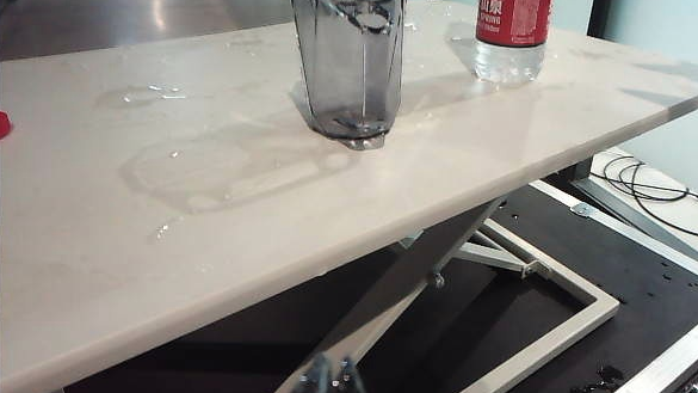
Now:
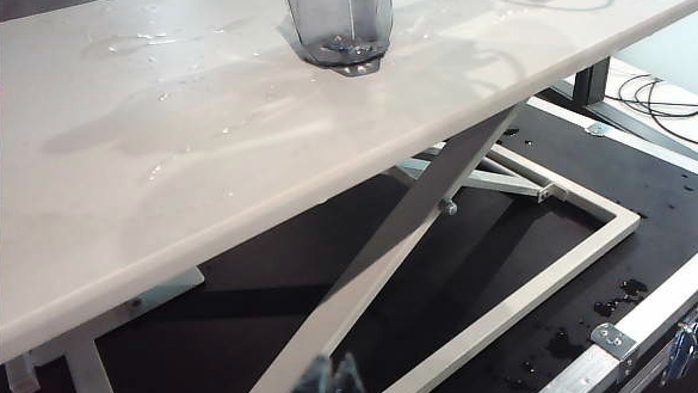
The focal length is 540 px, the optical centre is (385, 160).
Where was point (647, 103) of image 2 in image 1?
[630, 184]
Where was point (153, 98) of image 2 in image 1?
[164, 154]
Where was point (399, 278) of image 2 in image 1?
[378, 345]
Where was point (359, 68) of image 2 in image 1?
[364, 142]
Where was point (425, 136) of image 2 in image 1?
[423, 218]
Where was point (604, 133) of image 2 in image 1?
[588, 214]
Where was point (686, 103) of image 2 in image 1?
[668, 187]
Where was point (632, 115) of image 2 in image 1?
[616, 195]
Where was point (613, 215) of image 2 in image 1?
[594, 298]
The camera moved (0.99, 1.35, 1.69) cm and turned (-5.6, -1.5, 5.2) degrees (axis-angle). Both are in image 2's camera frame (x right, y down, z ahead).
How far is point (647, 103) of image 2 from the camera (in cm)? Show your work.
Match in image 1: (630, 184)
Lens distortion: small
Corrected for the turn = (630, 184) rotated by (5.6, 1.5, -5.2) degrees = (647, 108)
Disparity in y = 108 − 103 = 5 px, too small to triangulate
Estimated depth ≈ 179.5 cm
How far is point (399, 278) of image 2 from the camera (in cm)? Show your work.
Match in image 1: (378, 345)
Lens distortion: small
Corrected for the turn = (378, 345) rotated by (5.6, 1.5, -5.2) degrees = (406, 287)
Disparity in y = 287 − 278 = 9 px, too small to triangulate
Estimated depth ≈ 63.1 cm
